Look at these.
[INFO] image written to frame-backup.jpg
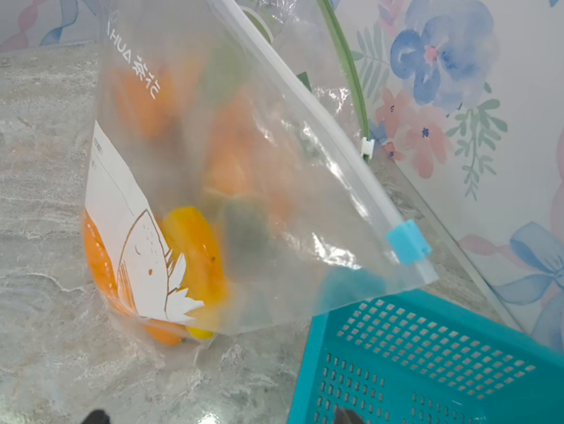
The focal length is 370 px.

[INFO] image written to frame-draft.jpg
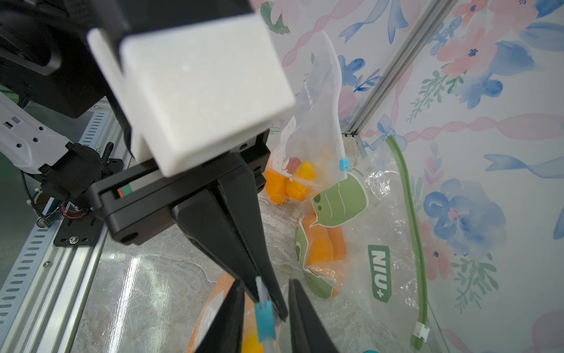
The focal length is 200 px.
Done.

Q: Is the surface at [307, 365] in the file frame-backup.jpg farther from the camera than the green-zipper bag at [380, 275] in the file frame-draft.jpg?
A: Yes
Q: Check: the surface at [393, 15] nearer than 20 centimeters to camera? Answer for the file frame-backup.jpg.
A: No
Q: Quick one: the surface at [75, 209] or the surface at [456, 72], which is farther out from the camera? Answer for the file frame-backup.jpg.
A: surface at [456, 72]
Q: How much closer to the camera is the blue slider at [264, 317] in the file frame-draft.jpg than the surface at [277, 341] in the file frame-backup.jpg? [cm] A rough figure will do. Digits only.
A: 33
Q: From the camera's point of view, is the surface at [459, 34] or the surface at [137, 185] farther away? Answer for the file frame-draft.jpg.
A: surface at [459, 34]
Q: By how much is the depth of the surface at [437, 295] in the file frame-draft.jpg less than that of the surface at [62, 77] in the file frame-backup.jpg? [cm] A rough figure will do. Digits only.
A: 7
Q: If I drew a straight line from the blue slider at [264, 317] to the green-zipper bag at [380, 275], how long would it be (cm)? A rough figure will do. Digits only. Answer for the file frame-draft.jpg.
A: 24
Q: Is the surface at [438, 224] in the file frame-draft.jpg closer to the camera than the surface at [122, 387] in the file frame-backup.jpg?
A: No
